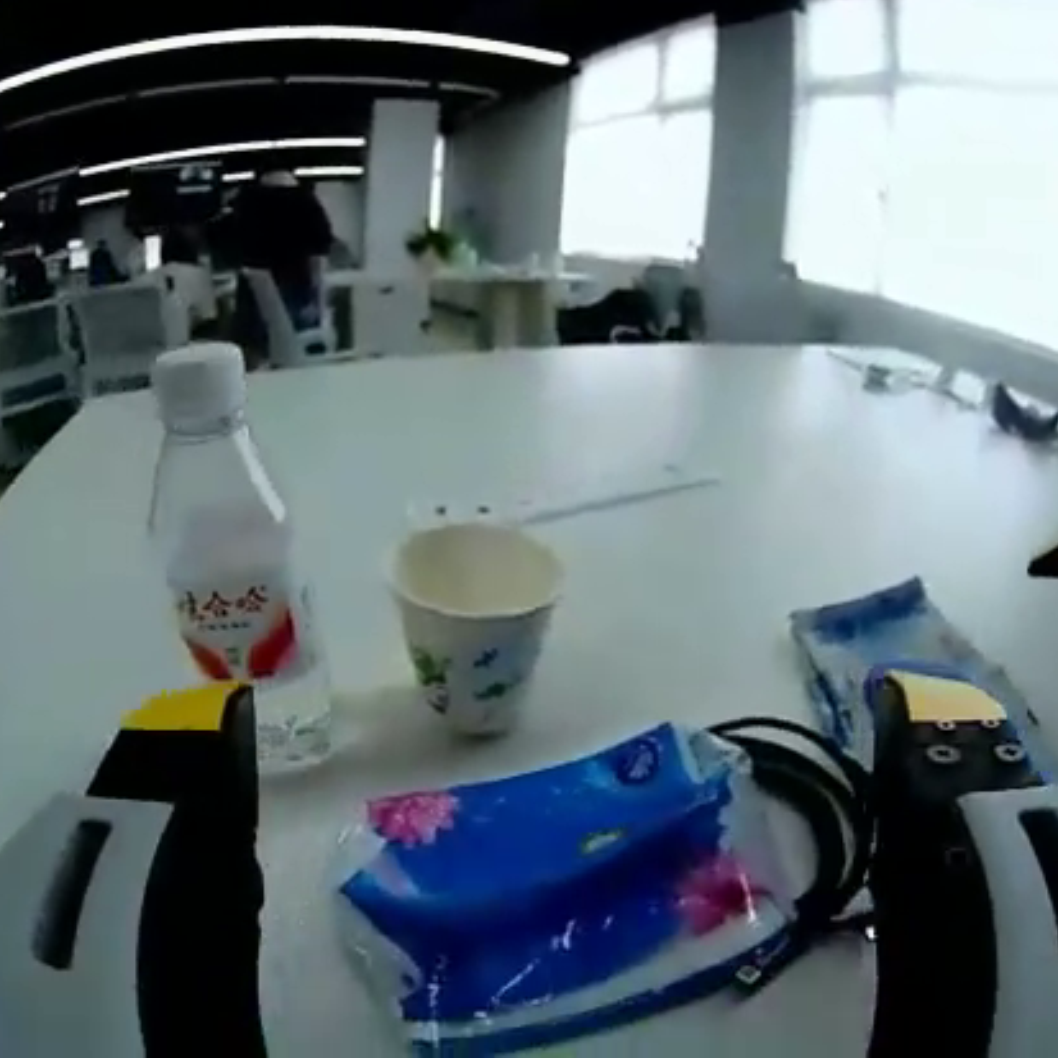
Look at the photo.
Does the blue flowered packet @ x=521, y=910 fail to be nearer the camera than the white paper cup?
No

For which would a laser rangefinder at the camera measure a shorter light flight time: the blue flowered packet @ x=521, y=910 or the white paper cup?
The blue flowered packet

